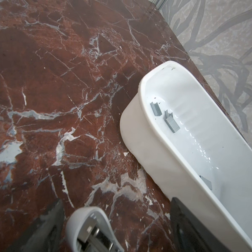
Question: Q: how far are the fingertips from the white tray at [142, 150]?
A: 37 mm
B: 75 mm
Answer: B

